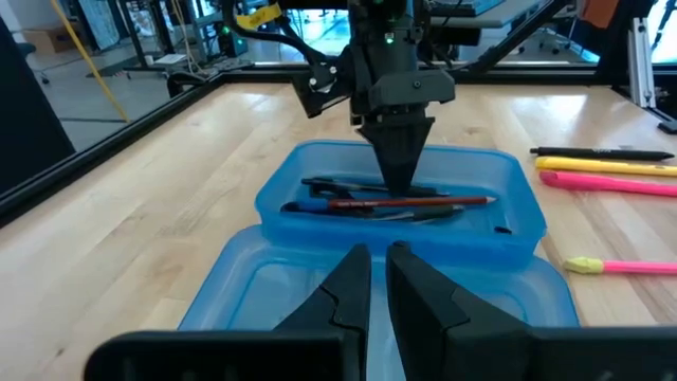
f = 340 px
What's the distance to point <627, 137> from the camera position? A rough figure will do.

431 millimetres

Camera distance of point <388, 192>? A rough figure will do.

329 millimetres

How far back is point <508, 80> relative to point <258, 310>, as seen by the camera? A rough figure will do.

394 millimetres

Give the depth of point <37, 152> relative to the camera. A rough figure will do.

1979 millimetres

